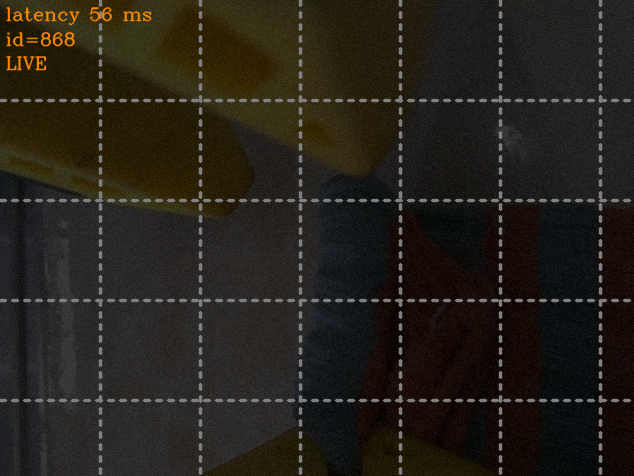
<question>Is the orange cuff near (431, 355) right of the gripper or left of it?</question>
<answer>Right</answer>
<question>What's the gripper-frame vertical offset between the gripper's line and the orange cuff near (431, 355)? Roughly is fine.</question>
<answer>20 mm up</answer>
